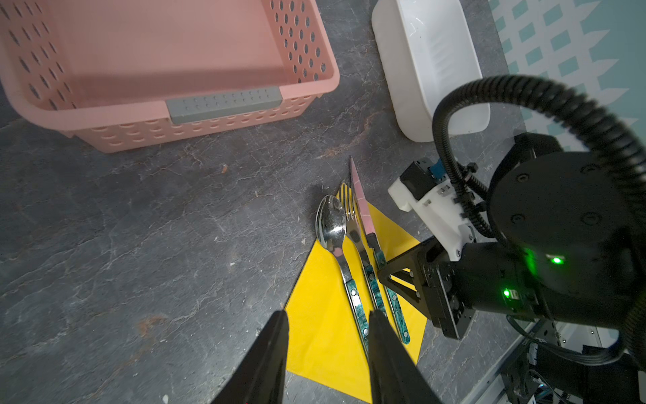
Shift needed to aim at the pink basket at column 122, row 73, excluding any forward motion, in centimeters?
left 18.3, up 8.8
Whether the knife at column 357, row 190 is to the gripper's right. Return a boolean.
True
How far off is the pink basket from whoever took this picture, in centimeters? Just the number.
20.3
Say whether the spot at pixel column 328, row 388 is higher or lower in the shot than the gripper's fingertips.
Lower
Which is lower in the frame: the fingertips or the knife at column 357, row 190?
The fingertips
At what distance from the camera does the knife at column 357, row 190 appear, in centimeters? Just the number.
30.0
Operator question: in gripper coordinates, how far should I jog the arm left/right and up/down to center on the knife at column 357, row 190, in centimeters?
right 4.4, down 4.1
